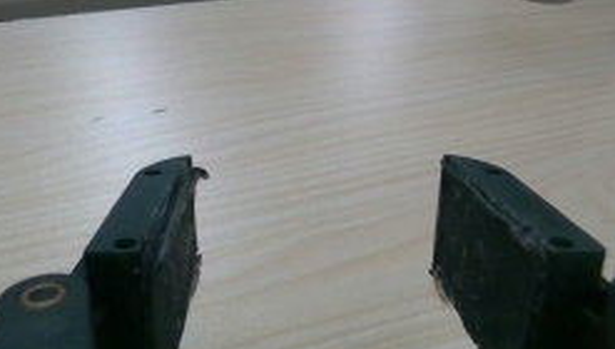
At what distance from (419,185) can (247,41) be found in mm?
205

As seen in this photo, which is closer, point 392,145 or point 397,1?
point 392,145

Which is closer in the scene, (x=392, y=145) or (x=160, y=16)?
(x=392, y=145)

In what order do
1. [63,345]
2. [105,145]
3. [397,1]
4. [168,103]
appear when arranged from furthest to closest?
[397,1] → [168,103] → [105,145] → [63,345]

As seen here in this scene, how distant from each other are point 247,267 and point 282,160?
7.4cm

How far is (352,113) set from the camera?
0.978ft

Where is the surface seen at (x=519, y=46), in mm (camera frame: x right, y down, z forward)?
(152, -93, 396)

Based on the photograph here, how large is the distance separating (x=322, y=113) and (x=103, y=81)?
13.9 cm

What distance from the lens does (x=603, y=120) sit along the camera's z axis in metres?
0.300

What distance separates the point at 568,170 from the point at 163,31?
11.63 inches

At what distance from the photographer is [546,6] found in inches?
19.45

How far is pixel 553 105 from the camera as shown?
1.031 ft

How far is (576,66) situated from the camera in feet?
1.207

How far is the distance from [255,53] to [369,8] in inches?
5.80

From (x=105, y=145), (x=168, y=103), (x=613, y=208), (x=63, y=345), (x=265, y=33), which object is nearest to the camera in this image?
(x=63, y=345)

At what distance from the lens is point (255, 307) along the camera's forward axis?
177 millimetres

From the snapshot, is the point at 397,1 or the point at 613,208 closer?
the point at 613,208

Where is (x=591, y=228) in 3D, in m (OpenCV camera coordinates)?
(0.111, 0.021, 0.220)

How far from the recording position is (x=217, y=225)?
0.694ft

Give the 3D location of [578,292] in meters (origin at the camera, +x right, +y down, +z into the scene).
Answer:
(0.036, 0.016, 0.074)

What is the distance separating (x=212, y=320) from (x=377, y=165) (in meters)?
0.114

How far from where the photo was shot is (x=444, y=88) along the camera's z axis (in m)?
0.330

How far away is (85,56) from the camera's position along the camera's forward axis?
0.359 m
